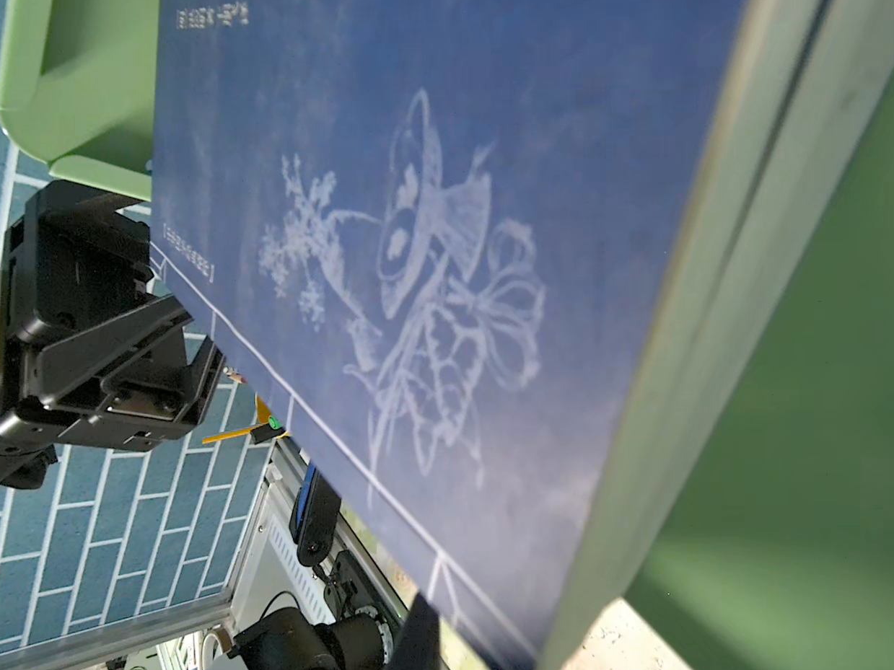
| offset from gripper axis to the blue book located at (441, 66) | 0.1cm left, 8.8cm up |
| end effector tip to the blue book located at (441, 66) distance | 8.9cm |
